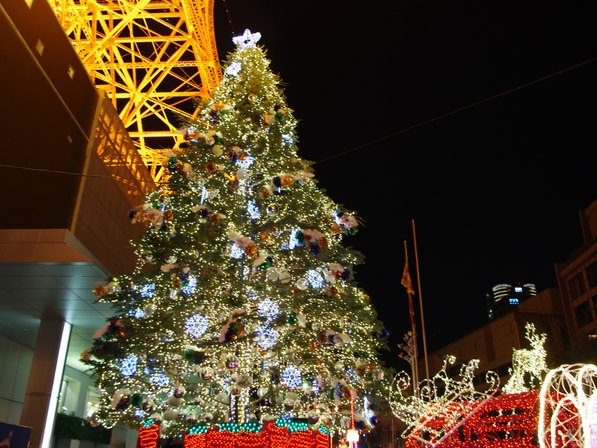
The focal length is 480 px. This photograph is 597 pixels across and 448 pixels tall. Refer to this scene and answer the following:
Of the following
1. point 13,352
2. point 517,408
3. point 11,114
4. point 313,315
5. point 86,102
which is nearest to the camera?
point 517,408

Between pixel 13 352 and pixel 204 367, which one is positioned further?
pixel 13 352

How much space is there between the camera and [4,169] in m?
12.8

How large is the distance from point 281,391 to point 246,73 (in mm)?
8343

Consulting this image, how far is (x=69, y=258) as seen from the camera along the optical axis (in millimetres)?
11443

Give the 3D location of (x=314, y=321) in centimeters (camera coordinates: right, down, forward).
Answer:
(34, 206, 1013)

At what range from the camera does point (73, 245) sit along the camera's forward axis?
11.5m

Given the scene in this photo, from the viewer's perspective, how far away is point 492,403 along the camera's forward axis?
8.33 m

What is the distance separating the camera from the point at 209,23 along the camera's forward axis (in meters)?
21.3

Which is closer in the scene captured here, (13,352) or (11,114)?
(11,114)

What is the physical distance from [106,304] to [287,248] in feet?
22.1

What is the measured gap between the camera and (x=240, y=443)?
9161 mm

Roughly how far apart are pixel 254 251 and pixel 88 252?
4849 millimetres

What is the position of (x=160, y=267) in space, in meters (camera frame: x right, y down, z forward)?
(-3.07, 0.97, 10.63)

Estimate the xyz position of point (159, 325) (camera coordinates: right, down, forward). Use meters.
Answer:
(-2.85, 2.07, 9.81)

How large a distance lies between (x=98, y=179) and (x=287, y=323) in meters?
7.78

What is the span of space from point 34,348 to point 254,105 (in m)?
10.9

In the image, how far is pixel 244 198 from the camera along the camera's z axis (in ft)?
36.6

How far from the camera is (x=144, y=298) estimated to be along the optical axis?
1024cm

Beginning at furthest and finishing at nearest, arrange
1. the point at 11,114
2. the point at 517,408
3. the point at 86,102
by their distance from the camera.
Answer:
the point at 86,102 > the point at 11,114 > the point at 517,408

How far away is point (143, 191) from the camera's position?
18974 mm

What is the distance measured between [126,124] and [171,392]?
1642cm

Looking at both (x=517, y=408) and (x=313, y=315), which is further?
(x=313, y=315)
